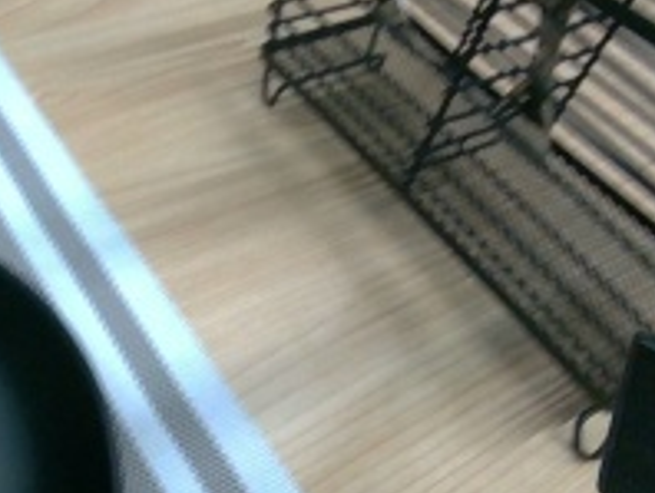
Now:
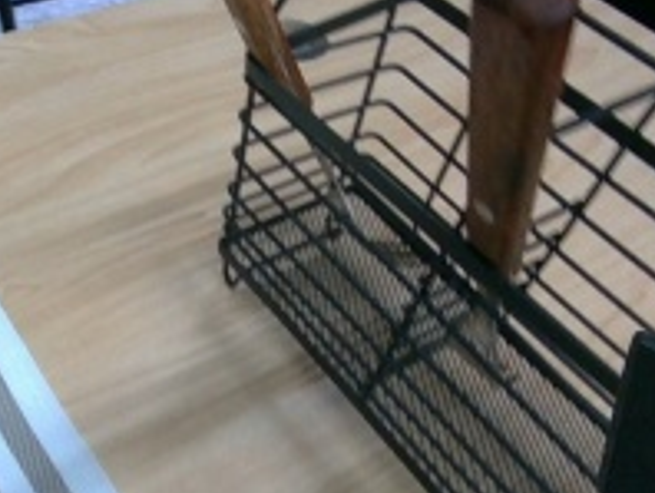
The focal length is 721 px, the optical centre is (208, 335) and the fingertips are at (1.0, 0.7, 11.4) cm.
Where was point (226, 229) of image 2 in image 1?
[271, 40]
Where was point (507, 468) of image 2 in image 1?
[567, 268]
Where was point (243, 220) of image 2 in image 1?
[288, 31]
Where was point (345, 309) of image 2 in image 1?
[392, 117]
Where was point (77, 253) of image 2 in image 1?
[114, 68]
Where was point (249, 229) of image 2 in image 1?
[295, 40]
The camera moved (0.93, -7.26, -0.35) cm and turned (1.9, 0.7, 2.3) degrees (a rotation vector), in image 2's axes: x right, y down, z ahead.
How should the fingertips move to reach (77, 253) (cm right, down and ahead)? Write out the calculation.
Same point in image 1: (114, 68)
Lens distortion: small
Corrected for the turn = (114, 68) rotated by (-1.9, -0.7, -2.3) degrees = (96, 99)
Parallax in y = 99 - 253 = -154 px
Pixels from centre = 99 - 335 = -236 px
Depth = (focal length * move down - pixels from centre * move ahead) / parallax = (721 * (-7.26) - (-236) * (-0.35)) / (-154) = (-5234.46 - 82.6) / (-154) = -5317.06 / (-154) = 34.5 cm
Right of the camera = (x - centre x) * depth / focal length = (77 - 208) * 34.5 / 721 = -6.3 cm
Down from the camera = (y - centre y) * depth / focal length = (253 - 335) * 34.5 / 721 = -3.9 cm
Offset = (right, down, depth) - fingertips = (-6.3, -3.9, 34.5) - (1.0, 0.7, 11.4) = (-7.3, -4.6, 23.1) cm
If I closed now, would that point be between the fingertips? no
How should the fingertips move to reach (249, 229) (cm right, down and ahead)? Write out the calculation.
Same point in image 1: (295, 40)
Lens distortion: small
Corrected for the turn = (295, 40) rotated by (-1.9, -0.7, -2.3) degrees = (274, 65)
Parallax in y = 65 - 229 = -164 px
Pixels from centre = 65 - 335 = -270 px
Depth = (focal length * move down - pixels from centre * move ahead) / parallax = (721 * (-7.26) - (-270) * (-0.35)) / (-164) = (-5234.46 - 94.5) / (-164) = -5328.96 / (-164) = 32.5 cm
Right of the camera = (x - centre x) * depth / focal length = (249 - 208) * 32.5 / 721 = 1.8 cm
Down from the camera = (y - centre y) * depth / focal length = (229 - 335) * 32.5 / 721 = -4.8 cm
Offset = (right, down, depth) - fingertips = (1.8, -4.8, 32.5) - (1.0, 0.7, 11.4) = (0.8, -5.5, 21.1) cm
If I closed now, would that point be between the fingertips? no
